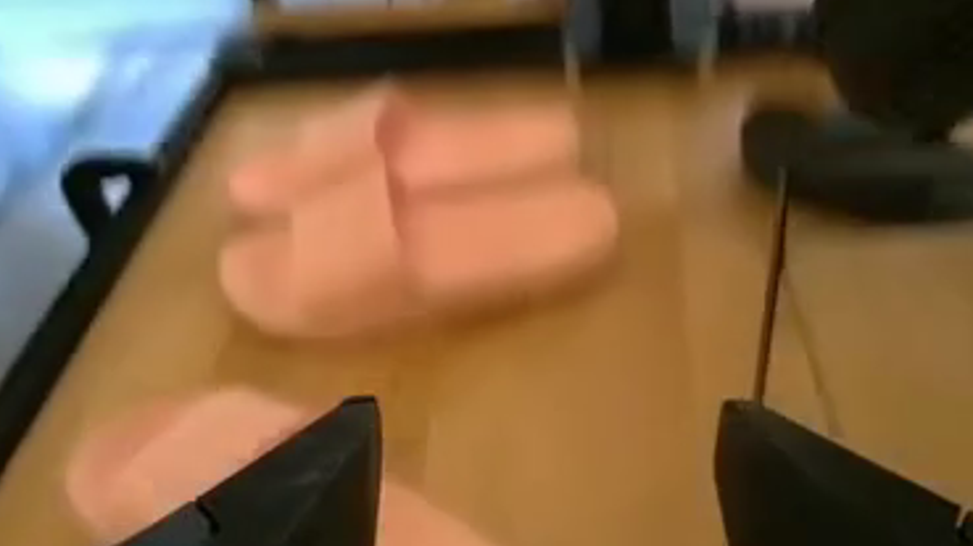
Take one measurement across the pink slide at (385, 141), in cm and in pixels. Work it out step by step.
Real size ~ 23.9 cm
Edges: (249, 161), (570, 116)
Apparent size = sqrt((570 - 249)**2 + (161 - 116)**2) = 324 px
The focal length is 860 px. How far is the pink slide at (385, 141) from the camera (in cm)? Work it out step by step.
Depth = focal length * real size / apparent size = 860 * 23.9 / 324 = 63.4 cm
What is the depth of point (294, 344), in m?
0.526
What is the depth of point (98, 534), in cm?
42.7
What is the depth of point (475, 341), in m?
0.509
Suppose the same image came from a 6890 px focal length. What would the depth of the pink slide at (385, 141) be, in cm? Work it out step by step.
Depth = focal length * real size / apparent size = 6890 * 23.9 / 324 = 508.2 cm
